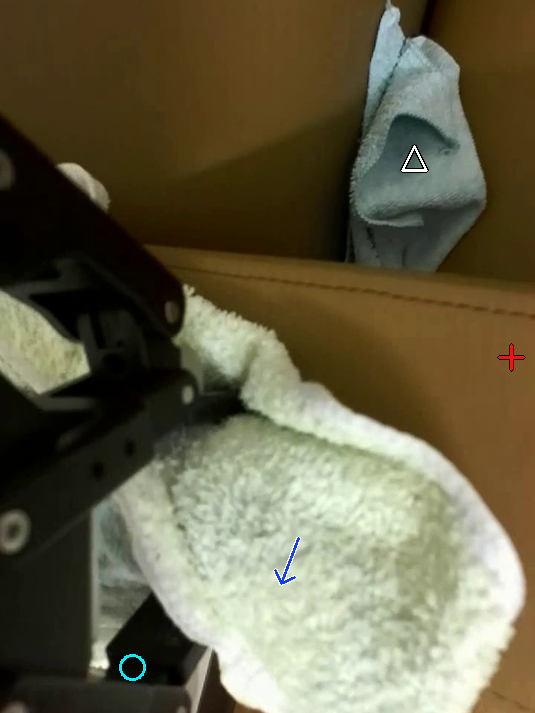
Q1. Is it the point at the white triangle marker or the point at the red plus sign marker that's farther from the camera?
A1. the point at the white triangle marker

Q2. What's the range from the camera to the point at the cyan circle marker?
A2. 11.8 centimetres

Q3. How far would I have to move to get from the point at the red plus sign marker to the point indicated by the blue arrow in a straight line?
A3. 7.2 centimetres

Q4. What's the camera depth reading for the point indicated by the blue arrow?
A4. 11.9 centimetres

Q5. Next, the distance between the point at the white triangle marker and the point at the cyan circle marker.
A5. 34.9 centimetres

